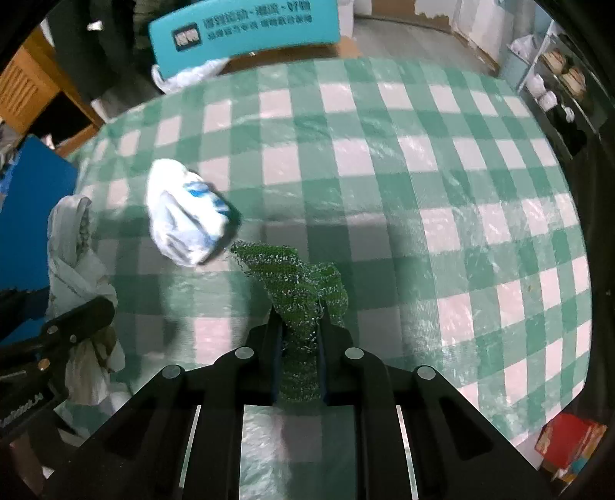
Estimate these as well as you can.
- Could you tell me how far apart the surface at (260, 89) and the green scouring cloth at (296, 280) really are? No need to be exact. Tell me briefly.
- My estimate is 8 in.
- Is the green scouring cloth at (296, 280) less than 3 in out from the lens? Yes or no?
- No.
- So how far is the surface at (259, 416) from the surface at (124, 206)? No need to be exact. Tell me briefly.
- Just about 9 in.
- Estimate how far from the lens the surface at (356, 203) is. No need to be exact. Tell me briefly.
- Roughly 7 in.
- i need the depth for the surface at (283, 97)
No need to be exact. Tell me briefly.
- 8 in from the camera.
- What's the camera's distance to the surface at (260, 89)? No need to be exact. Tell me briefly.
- I'd estimate 8 in.
